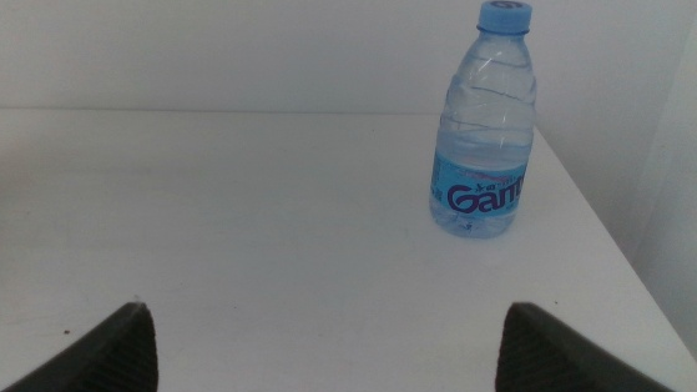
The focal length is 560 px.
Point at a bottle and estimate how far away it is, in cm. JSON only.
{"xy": [485, 134], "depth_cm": 38.9}
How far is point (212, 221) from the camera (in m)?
0.45
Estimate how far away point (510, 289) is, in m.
0.38
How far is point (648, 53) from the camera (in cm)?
58.2
